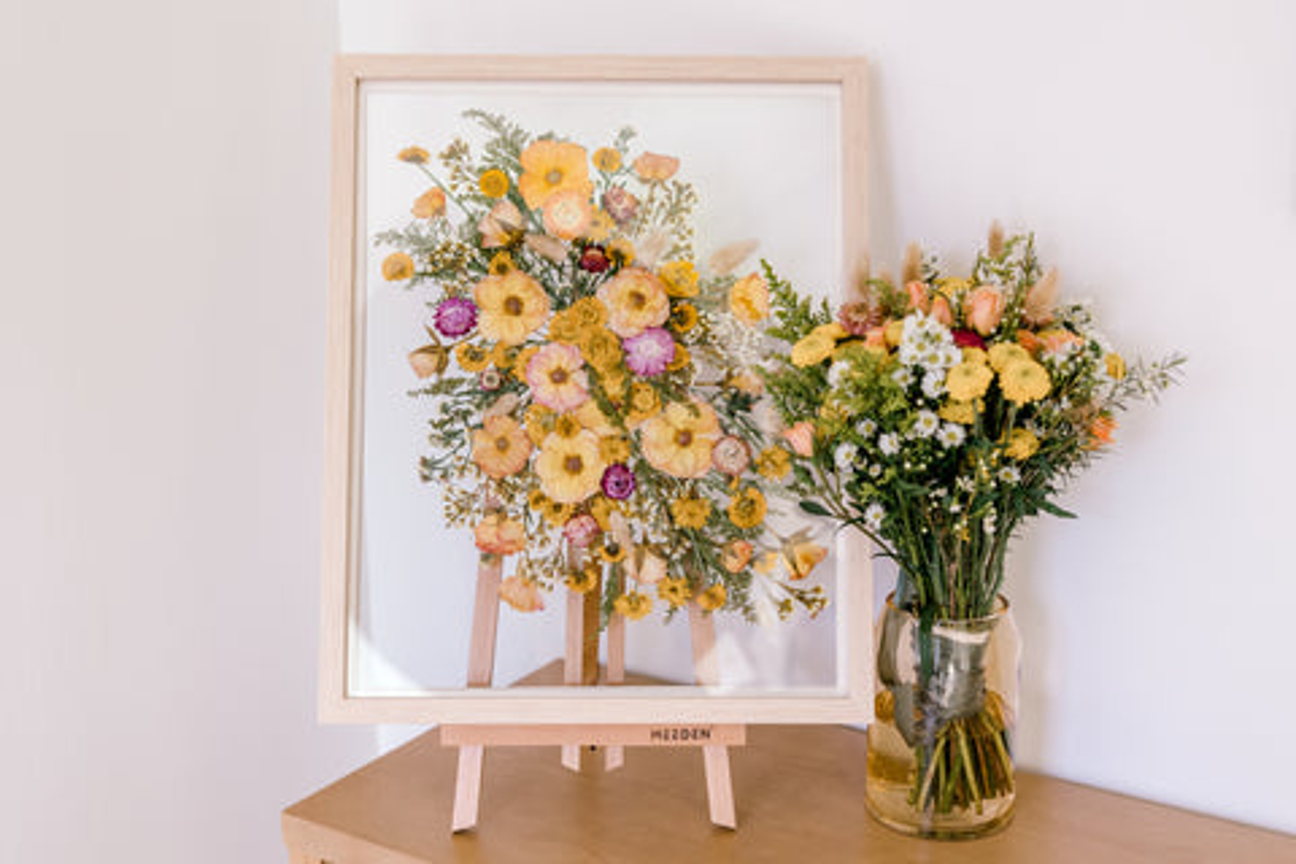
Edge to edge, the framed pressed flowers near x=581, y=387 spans 400 millimetres.
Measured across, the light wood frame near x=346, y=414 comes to 447 millimetres.
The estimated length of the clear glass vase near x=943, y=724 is 174 millimetres.
